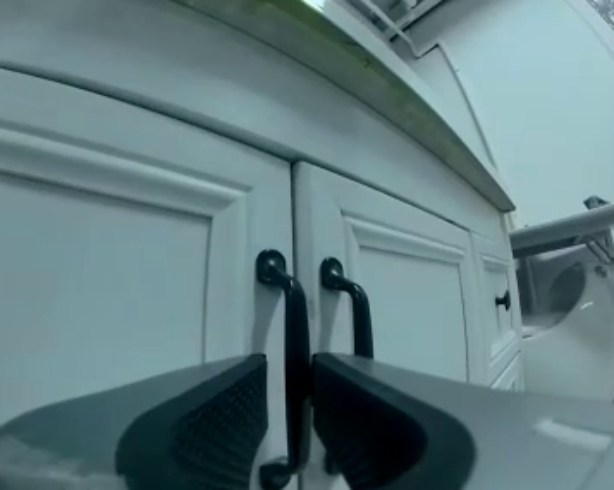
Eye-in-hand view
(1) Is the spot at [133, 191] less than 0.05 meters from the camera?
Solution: No.
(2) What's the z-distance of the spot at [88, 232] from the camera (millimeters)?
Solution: Estimated at 76 millimeters.
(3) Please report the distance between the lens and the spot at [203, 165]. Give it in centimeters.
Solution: The camera is 11.0 centimeters from the spot at [203, 165].
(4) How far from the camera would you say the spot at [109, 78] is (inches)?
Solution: Depth: 3.3 inches.
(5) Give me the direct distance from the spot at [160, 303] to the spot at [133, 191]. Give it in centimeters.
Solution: Roughly 4.8 centimeters in a straight line.
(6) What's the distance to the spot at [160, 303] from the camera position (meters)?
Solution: Depth: 0.100 meters.
